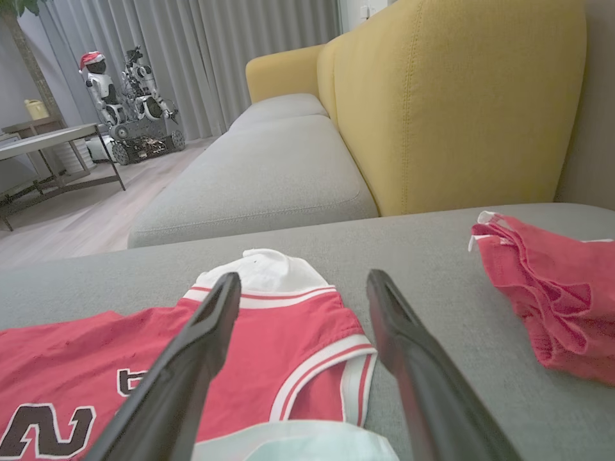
measured depth of the spot at pixel (172, 88) ... 140 in
measured depth of the spot at pixel (405, 18) ... 20 in
measured depth of the spot at pixel (432, 101) ... 20 in
measured depth of the spot at pixel (515, 436) ... 7 in
measured depth of the spot at pixel (205, 16) ... 130 in
measured depth of the spot at pixel (177, 78) ... 138 in
3D dist the spot at pixel (515, 436) to the spot at pixel (172, 88) ... 161 in
estimated 3D distance, the spot at pixel (205, 16) to the spot at pixel (405, 18) ... 139 in
